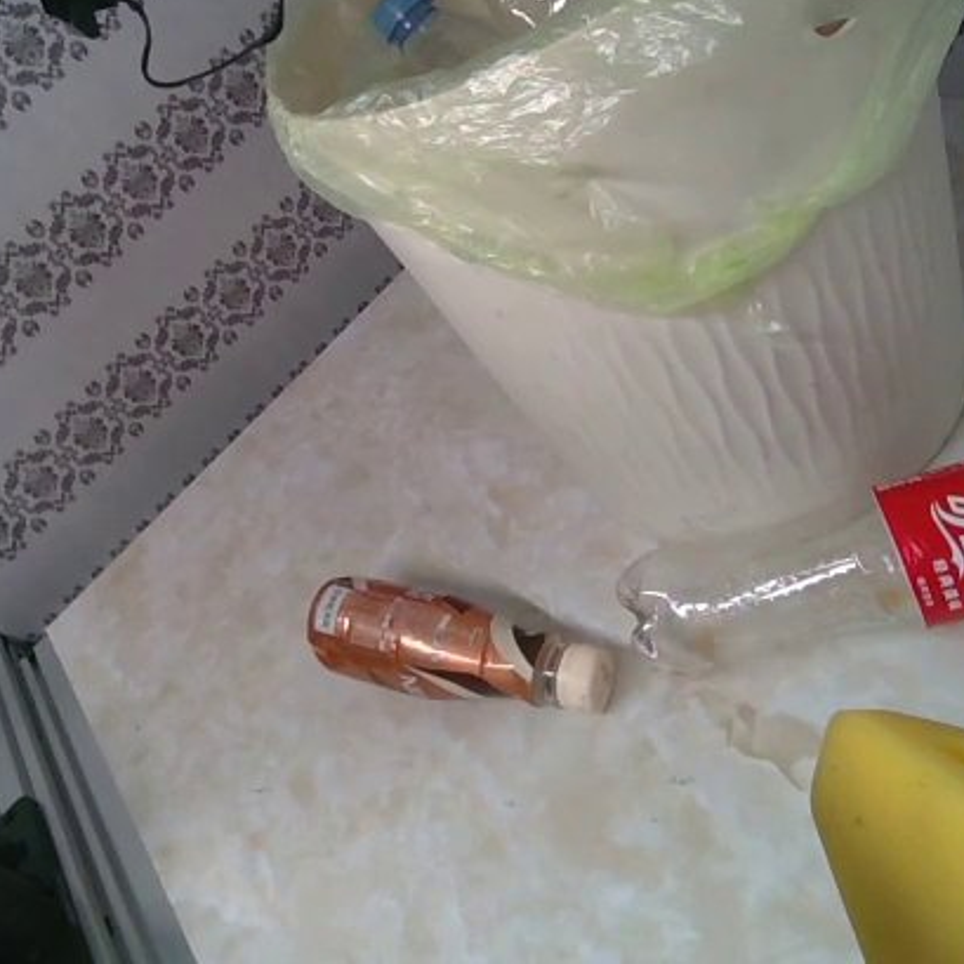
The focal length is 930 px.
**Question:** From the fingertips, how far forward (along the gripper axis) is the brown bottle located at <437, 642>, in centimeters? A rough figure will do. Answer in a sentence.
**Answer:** Moving straight along its axis, the tool tip reaches the level of the brown bottle located at <437, 642> after 31 centimeters.

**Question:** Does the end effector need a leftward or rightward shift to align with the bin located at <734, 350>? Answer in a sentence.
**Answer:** To center on the bin located at <734, 350>, the arm must translate right.

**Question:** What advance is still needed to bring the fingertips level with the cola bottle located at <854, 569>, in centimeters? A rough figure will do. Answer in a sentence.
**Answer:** Projected onto the approach axis, the distance from the fingertips to the cola bottle located at <854, 569> comes to 25 centimeters.

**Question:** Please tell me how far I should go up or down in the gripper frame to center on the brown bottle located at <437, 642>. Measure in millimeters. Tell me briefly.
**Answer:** Move the gripper 243 millimeters down.

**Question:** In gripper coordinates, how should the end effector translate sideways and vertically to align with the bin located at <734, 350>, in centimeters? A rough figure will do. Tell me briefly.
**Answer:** It's 15 centimeters to the right and 7 centimeters down.

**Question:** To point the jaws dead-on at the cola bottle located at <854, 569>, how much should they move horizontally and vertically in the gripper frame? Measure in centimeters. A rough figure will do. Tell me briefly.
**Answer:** Move 21 centimeters to the right and 16 centimeters down.

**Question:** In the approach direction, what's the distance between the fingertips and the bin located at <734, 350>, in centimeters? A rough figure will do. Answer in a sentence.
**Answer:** Only counting the approach direction, the bin located at <734, 350> is forward of the fingertip plane by 27 centimeters.

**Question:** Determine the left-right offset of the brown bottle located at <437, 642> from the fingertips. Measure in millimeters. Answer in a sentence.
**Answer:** The lateral shift required before the jaws line up with the brown bottle located at <437, 642> is 42 millimeters to the right.

